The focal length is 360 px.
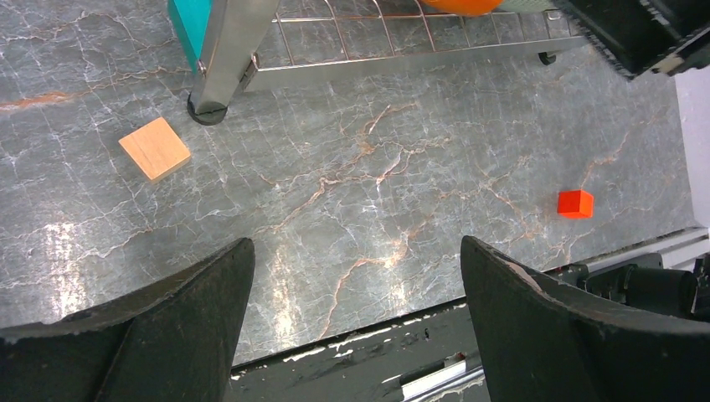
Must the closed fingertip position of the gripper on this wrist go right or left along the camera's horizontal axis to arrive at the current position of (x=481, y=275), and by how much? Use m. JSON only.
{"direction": "right", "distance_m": 0.043}

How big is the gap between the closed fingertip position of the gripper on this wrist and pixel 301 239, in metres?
0.110

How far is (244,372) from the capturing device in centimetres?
22.6

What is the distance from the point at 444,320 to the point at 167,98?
26.6 cm

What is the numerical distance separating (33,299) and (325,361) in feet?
0.555

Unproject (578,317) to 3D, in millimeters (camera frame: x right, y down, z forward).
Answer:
(43, 23, 71)

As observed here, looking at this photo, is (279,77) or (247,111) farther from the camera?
(247,111)

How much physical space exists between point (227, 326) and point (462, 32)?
34.2 cm

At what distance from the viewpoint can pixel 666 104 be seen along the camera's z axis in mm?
577

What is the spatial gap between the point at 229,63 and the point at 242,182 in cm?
9.2

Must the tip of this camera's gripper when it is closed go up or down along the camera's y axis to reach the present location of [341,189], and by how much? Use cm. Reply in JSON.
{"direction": "up", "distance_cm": 2.8}

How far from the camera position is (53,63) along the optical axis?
19.0 centimetres

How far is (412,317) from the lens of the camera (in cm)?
29.5

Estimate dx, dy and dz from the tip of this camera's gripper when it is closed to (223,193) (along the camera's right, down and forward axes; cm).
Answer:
(-8.5, -2.4, 7.9)

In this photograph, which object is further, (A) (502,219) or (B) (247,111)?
(A) (502,219)

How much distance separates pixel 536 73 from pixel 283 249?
0.346 m

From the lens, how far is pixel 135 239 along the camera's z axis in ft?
0.666

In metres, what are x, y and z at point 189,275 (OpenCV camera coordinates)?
(-0.049, 0.021, 0.103)

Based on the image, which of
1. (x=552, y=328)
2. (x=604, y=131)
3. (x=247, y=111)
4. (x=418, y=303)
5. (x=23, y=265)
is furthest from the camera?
(x=604, y=131)

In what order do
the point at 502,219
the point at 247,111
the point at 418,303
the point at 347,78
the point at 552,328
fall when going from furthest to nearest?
the point at 502,219, the point at 418,303, the point at 347,78, the point at 247,111, the point at 552,328

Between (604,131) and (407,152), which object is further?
(604,131)

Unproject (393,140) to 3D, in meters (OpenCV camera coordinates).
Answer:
(0.028, -0.051, 0.298)

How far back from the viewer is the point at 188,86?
22.3 centimetres

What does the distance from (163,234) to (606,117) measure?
53.2 centimetres

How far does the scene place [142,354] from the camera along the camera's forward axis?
0.072m

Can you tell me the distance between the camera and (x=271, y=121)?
0.248 metres

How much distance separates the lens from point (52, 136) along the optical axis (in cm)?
18.8
